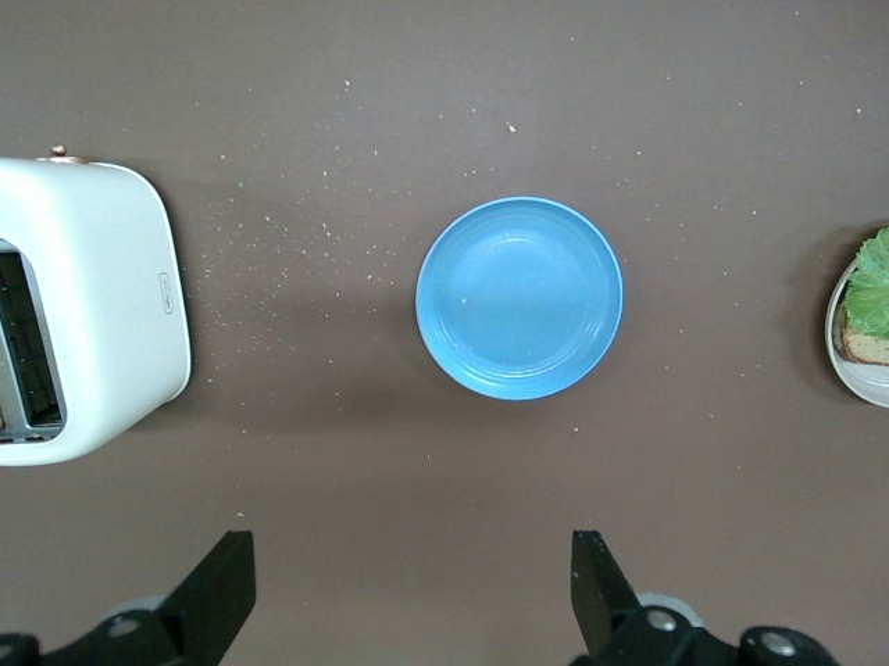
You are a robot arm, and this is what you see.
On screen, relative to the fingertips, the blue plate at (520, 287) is higher.
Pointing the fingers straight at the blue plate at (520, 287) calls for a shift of 3 inches to the right and 3 inches up.
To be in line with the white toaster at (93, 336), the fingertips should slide 10 inches to the left.
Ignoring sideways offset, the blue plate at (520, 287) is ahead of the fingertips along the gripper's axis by 15 inches.
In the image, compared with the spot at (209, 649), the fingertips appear higher.
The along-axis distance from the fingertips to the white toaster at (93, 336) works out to 9 inches.
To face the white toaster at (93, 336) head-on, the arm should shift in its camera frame up.
